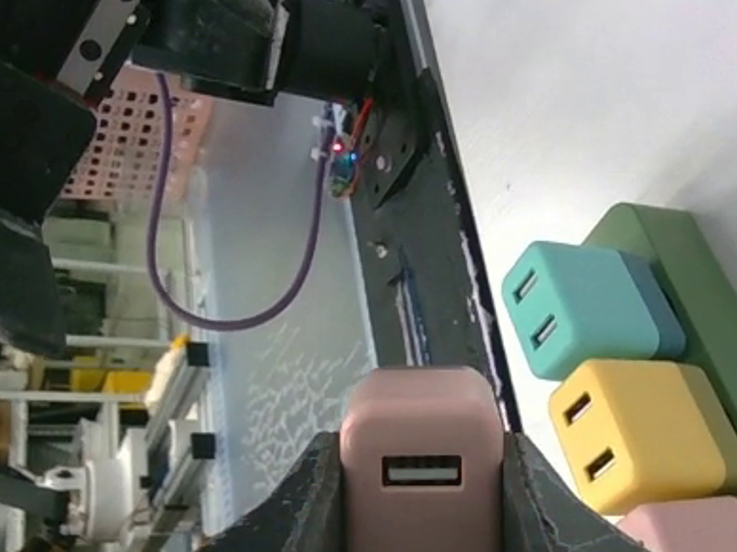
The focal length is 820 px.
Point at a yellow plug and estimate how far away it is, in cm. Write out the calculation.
Location: (648, 439)
Edge pixels: (560, 446), (725, 415)
Size in pixels = sqrt((725 - 560)^2 + (446 - 415)^2) = 168 px
Real size ≈ 4.8 cm
Depth = focal length * real size / size in pixels = 820 * 4.8 / 168 = 23.4 cm
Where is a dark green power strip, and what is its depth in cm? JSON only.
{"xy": [654, 234], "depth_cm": 27.8}
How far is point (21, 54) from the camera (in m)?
0.235
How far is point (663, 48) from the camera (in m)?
0.314
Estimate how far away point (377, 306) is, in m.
0.518
